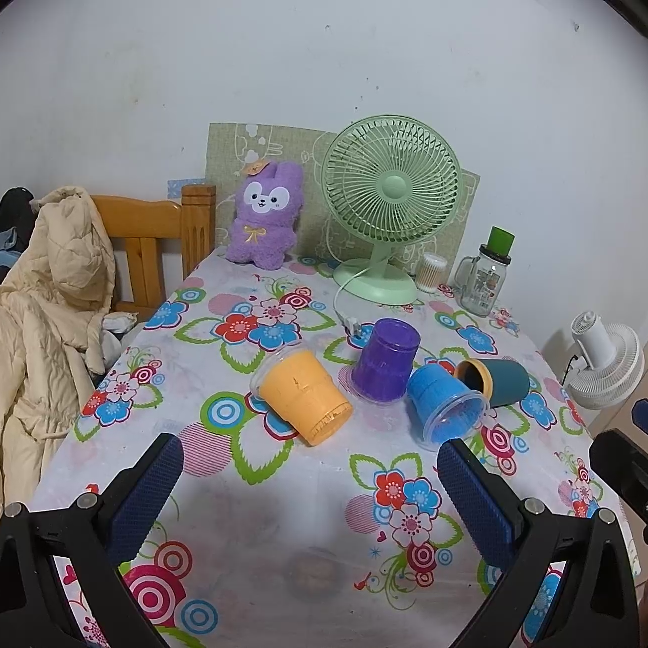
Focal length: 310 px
Q1. If a spotlight sweeping sideways lit the purple cup at 385,359 first and then the purple plush toy, which way was it moving, left or right?
A1. Left

Q2. Which direction, left or right in the image, do you nudge the purple plush toy to move it farther from the cotton-swab jar?
A2. Left

Q3. Does the purple cup at 385,359 fail to be farther from the camera than the cotton-swab jar?
A3. Yes

Q4. In image pixel coordinates, with x growing rightward, does the orange cup at 305,396 have a smaller x value than the cotton-swab jar?
A4. Yes

Q5. Is a rightward move in the image the correct choice for getting from the blue cup at 447,401 to the orange cup at 305,396?
A5. No

